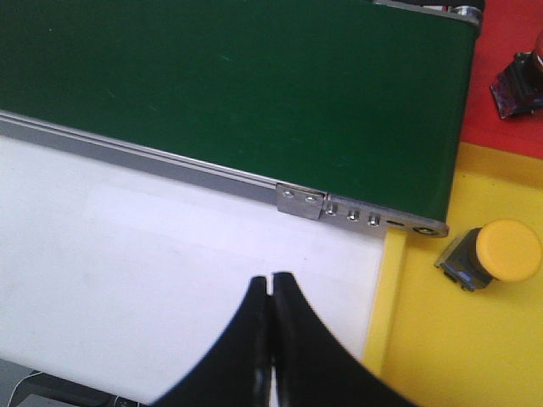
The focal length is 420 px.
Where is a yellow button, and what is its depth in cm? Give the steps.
Position in the image: (507, 246)
Endpoints: (509, 220), (509, 281)
Span in the image = 281 - 220 = 61 px
Real span ≈ 3.6 cm
Distance from the camera = focal length × real span / span in the image = 420 × 3.6 / 61 = 24.8 cm
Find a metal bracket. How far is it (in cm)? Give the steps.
Position in the image: (299, 201)
Endpoints: (277, 196), (321, 206)
Span in the image = √((321 - 277)² + (206 - 196)²) = 45 px
Real span ≈ 3.3 cm
Distance from the camera = focal length × real span / span in the image = 420 × 3.3 / 45 = 30.8 cm
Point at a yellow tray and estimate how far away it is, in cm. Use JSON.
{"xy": [447, 345], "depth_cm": 30.5}
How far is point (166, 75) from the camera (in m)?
0.302
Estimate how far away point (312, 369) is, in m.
0.070
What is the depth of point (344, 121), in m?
0.288
